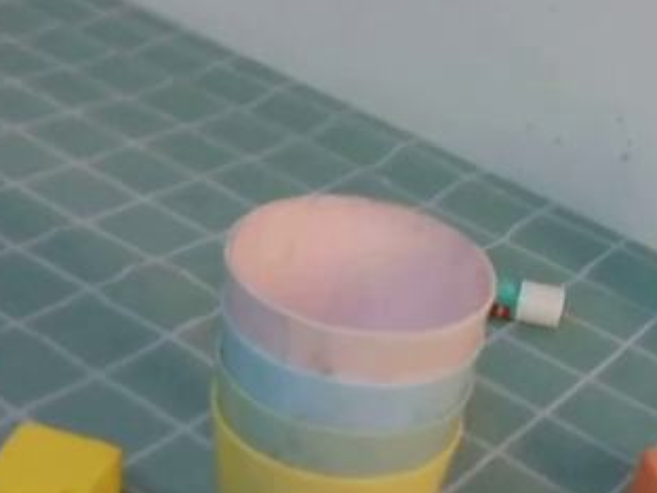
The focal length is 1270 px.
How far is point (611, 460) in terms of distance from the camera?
52.4 centimetres

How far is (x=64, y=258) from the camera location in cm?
60.3

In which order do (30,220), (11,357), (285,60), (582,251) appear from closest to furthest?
(11,357)
(30,220)
(582,251)
(285,60)

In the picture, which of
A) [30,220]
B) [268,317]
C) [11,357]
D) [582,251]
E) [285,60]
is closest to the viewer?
[268,317]

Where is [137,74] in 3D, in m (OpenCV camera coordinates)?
(-0.114, -0.103, 0.790)

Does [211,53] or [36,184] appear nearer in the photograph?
[36,184]

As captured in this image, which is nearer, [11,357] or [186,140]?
[11,357]

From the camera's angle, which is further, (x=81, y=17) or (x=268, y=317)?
(x=81, y=17)

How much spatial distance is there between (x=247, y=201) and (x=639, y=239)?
21.5 cm

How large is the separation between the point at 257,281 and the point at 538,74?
37.8 cm

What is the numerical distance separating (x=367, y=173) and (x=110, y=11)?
24.9 cm

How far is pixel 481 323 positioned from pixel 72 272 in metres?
0.287

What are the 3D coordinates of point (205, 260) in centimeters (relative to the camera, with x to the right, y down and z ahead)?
(-5.9, 0.7, 61.8)

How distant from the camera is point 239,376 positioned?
357 mm

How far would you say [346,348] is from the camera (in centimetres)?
33.6

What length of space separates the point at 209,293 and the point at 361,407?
0.255 meters

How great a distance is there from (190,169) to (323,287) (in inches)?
12.62

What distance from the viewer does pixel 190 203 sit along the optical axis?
66.3cm

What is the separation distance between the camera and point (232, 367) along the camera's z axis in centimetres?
35.9

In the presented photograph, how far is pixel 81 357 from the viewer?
538 millimetres

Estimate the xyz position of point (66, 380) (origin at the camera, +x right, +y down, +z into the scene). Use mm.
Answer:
(-106, 55, 523)

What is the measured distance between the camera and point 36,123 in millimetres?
717

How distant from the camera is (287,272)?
1.245 feet
